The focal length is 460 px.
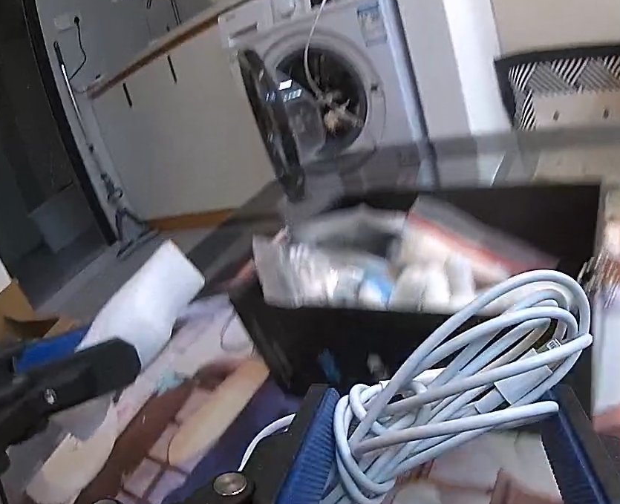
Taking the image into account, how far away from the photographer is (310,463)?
3.66 inches

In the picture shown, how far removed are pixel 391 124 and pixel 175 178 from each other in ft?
4.002

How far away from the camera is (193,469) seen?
0.242 metres

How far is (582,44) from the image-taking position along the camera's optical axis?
1271 mm

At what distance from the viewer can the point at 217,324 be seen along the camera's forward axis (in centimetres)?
38.0

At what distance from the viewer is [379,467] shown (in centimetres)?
10.9

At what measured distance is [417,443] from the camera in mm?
110

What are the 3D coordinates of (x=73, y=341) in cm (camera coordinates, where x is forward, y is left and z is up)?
(19.0, 11.4, -3.8)

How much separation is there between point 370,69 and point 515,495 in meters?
1.220

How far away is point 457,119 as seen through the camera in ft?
3.883

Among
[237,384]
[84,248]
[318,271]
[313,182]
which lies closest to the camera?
[318,271]

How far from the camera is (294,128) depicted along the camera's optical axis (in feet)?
3.632

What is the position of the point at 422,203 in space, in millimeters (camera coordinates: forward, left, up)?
(208, -52, 23)

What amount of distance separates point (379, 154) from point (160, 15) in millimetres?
2213

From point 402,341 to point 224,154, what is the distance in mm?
1754

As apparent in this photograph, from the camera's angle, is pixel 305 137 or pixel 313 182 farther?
pixel 305 137

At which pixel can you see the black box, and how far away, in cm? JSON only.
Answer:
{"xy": [338, 341], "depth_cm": 20.7}

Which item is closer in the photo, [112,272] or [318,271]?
[318,271]
